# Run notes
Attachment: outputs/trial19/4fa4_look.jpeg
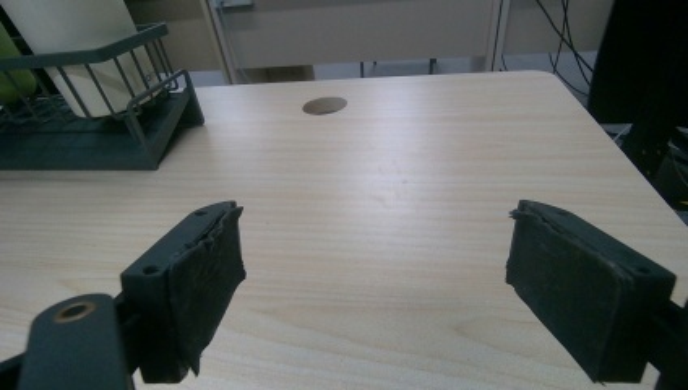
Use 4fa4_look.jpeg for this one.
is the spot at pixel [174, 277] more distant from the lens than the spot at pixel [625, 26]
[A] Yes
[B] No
B
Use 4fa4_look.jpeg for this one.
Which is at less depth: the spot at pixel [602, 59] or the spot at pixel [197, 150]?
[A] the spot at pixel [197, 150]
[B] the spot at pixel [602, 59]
A
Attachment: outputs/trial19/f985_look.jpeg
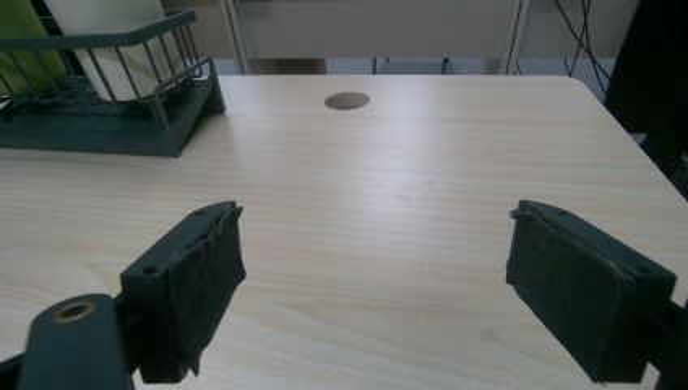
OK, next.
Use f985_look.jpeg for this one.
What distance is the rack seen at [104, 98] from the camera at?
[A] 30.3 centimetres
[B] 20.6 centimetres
A
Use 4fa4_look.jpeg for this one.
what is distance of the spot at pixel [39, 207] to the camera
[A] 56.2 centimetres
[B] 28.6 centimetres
B
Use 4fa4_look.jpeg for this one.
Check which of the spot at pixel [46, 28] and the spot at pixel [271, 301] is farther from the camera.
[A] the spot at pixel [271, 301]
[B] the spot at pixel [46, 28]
B
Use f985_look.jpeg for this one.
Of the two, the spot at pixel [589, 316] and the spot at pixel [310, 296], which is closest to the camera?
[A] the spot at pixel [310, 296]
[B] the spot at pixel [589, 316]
B
